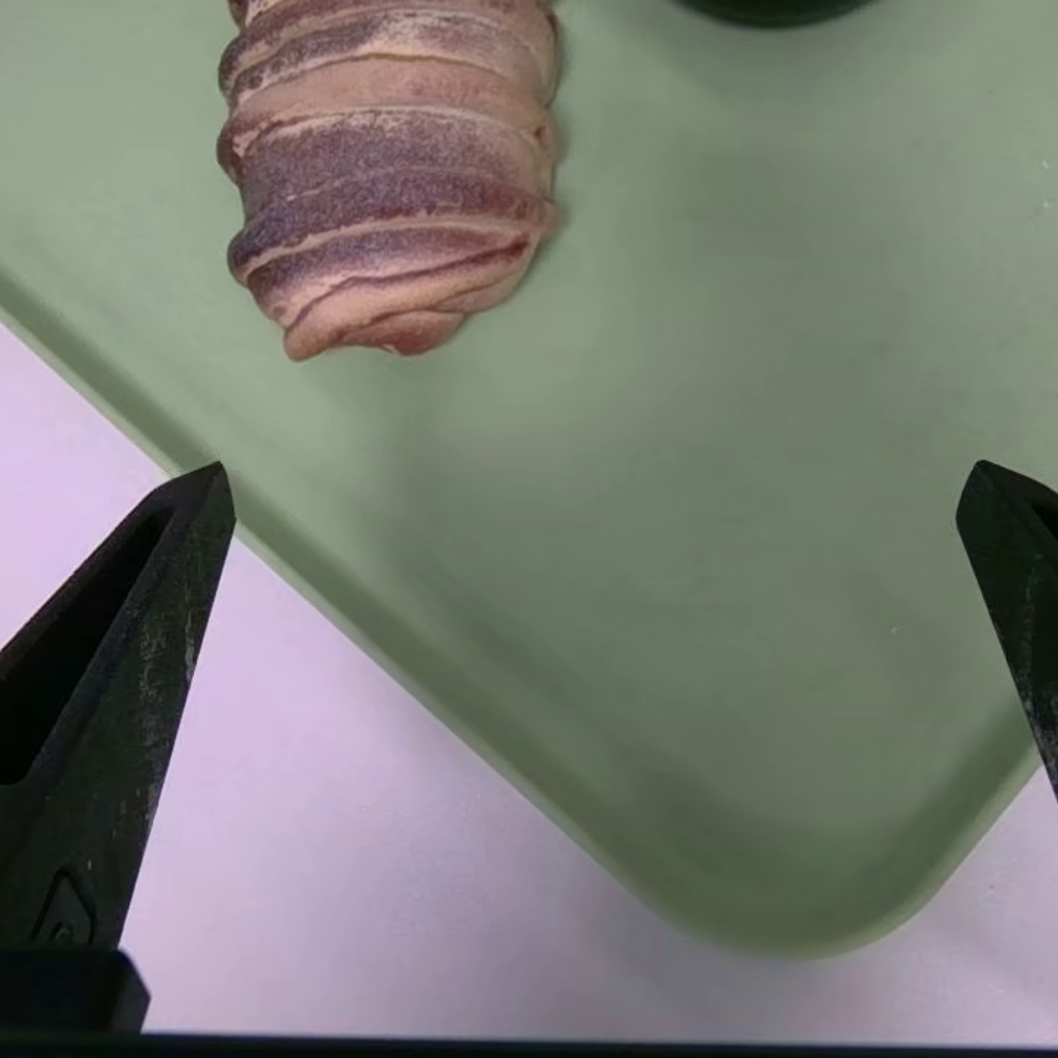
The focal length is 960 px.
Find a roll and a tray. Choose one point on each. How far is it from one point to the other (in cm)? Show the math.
Roll: at (391, 163), depth: about 17.3 cm
Tray: at (813, 441), depth: about 18.9 cm
Difference across the image: about 9.5 cm
Depth difference = 18.9 - 17.3 = 1.6 cm
Distance = sqrt(difference across the image^2 + depth difference^2) = sqrt(9.5^2 + 1.6^2) = 9.6 cm
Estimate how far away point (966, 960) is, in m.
0.172
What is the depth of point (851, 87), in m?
0.197
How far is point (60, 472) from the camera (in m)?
0.230
